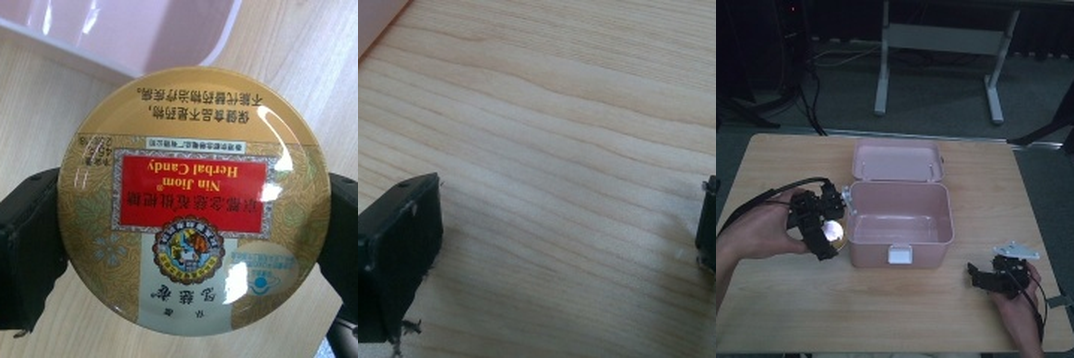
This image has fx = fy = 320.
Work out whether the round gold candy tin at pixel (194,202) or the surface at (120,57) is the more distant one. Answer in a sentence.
In terms of distance to the camera, between the round gold candy tin at pixel (194,202) and the surface at (120,57) the larger belongs to the surface at (120,57).
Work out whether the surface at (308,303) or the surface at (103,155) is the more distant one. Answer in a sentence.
In terms of distance to the camera, between the surface at (308,303) and the surface at (103,155) the larger belongs to the surface at (308,303).
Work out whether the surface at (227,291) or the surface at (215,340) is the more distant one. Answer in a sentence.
In terms of distance to the camera, between the surface at (227,291) and the surface at (215,340) the larger belongs to the surface at (215,340).
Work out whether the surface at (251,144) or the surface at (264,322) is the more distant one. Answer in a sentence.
In terms of distance to the camera, between the surface at (251,144) and the surface at (264,322) the larger belongs to the surface at (264,322).
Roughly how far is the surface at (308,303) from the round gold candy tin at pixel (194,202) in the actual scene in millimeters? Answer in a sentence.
The 3D distance between the surface at (308,303) and the round gold candy tin at pixel (194,202) comes to 233 millimeters.
